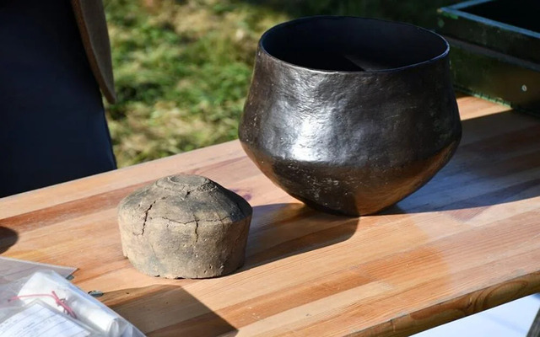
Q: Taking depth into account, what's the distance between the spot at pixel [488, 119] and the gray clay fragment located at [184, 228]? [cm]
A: Roughly 54.2 cm.
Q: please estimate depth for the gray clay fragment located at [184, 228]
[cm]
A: Roughly 128.8 cm.
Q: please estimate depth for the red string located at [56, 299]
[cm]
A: Roughly 122.0 cm.
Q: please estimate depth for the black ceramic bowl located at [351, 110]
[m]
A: Roughly 1.345 m.
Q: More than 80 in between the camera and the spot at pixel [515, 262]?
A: No.
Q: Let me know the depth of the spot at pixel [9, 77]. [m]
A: Roughly 1.818 m.
